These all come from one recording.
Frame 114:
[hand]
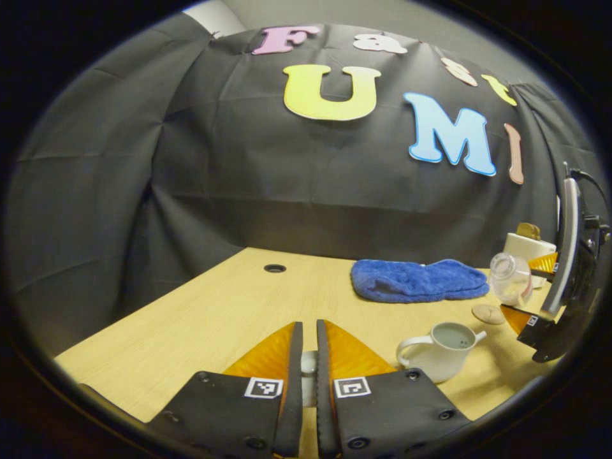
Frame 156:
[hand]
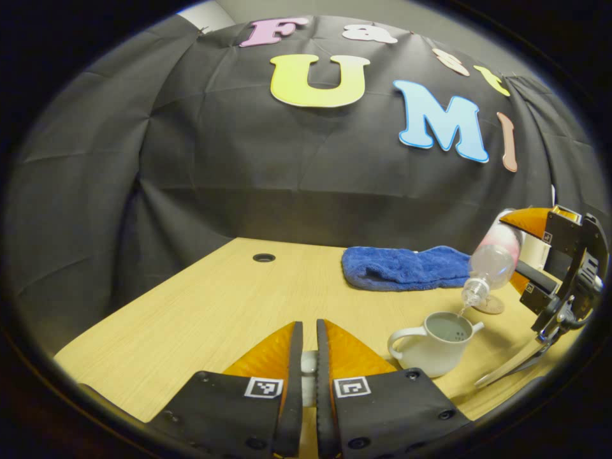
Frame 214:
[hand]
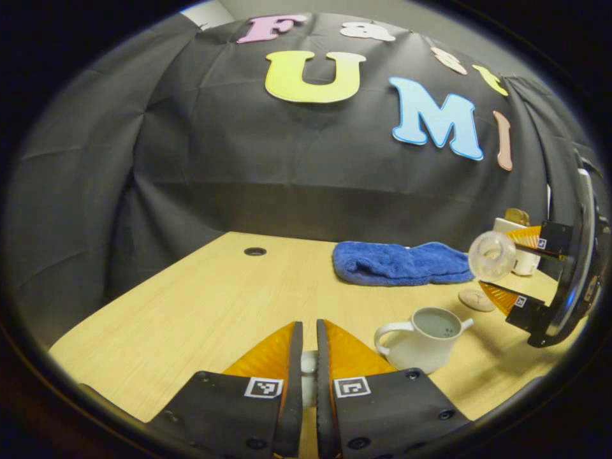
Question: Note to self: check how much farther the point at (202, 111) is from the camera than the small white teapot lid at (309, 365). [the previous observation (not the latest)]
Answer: 44 cm

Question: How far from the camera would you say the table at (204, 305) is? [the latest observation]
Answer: 26 cm

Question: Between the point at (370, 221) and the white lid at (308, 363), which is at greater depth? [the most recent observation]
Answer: the point at (370, 221)

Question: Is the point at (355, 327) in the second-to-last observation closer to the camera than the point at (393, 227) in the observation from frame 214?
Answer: yep

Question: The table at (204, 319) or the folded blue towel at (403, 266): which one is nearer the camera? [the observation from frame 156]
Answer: the table

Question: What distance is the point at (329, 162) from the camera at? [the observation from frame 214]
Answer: 58 cm

